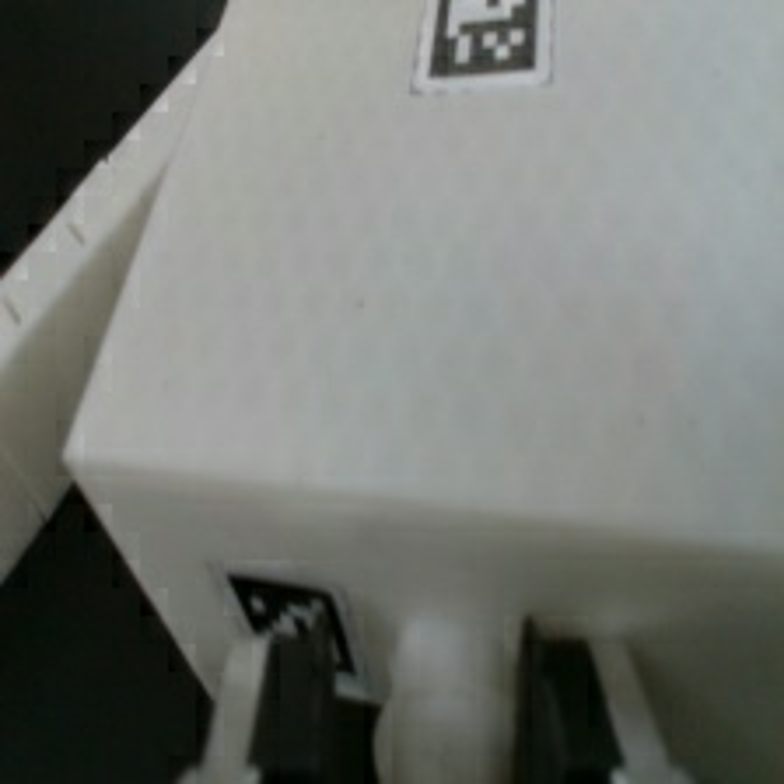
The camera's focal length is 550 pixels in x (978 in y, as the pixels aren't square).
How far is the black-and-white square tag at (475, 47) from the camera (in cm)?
10.2
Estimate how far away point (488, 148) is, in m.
0.094
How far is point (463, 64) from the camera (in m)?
0.103
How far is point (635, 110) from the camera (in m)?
0.091
